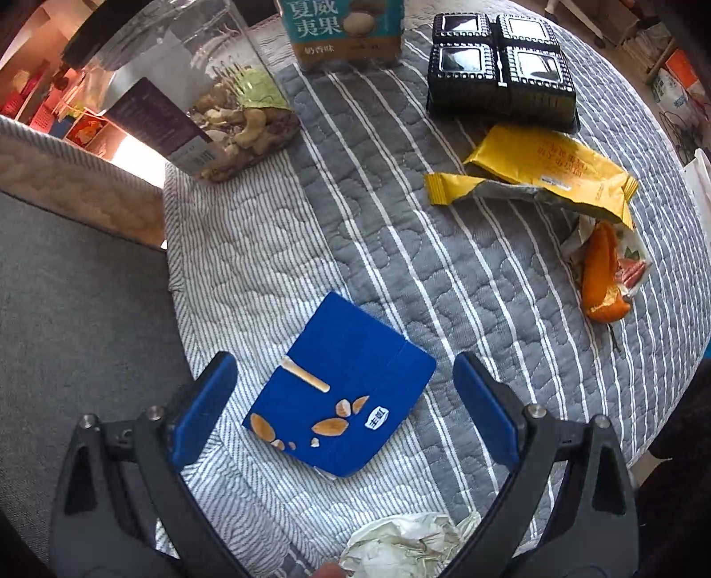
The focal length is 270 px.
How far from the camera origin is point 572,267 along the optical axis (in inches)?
5.59

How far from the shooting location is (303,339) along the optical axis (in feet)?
0.43

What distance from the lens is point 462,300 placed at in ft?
0.50

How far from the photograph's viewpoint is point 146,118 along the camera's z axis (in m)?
0.10

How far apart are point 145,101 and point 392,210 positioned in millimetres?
161

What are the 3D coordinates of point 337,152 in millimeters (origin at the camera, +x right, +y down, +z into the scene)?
(-4, -87, 174)

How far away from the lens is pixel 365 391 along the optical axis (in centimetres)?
13.0

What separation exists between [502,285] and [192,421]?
171 mm

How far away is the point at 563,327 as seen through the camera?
0.451 ft

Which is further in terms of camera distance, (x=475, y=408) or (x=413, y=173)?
(x=413, y=173)

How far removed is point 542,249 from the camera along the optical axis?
14.7cm

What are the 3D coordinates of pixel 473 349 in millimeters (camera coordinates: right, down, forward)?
(77, 41, 147)

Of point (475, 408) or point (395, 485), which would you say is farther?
point (395, 485)

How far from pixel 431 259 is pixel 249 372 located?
0.13m

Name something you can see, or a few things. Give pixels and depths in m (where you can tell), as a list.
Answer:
- blue carton [341, 400]: 0.129 m
- yellow wrapper [551, 174]: 0.129 m
- orange peel [605, 285]
- crumpled paper ball [409, 551]

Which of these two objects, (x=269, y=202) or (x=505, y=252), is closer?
(x=505, y=252)

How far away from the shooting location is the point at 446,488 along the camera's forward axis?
134mm

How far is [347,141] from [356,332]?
12.9 centimetres
